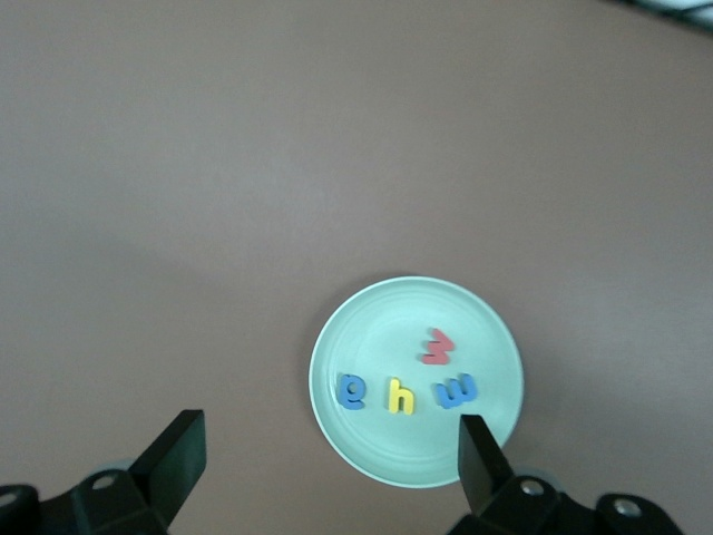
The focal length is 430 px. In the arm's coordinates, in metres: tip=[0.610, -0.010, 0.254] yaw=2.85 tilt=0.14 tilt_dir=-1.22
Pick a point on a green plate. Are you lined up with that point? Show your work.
Green plate: at (379, 323)
Going straight down, the gripper lands at: (372, 339)
Offset right in the picture ≈ 0.007 m
Offset up in the picture ≈ 0.016 m
Picture right, in the arm's axes = (cos(yaw), sin(yaw)) = (cos(2.85), sin(2.85)) = (-0.958, 0.287)
Picture up, in the arm's axes = (-sin(yaw), cos(yaw)) = (-0.287, -0.958)
Move = offset right · picture right + offset up · picture up = 0.007 · (-0.958, 0.287) + 0.016 · (-0.287, -0.958) = (-0.011, -0.013) m
New position = tip + move = (0.610, -0.010) + (-0.011, -0.013) = (0.599, -0.023) m
Length of the move = √((-0.011)² + (-0.013)²) = 0.017 m
Lined up (within 0.02 m)? 0.017 < 0.02, so yes
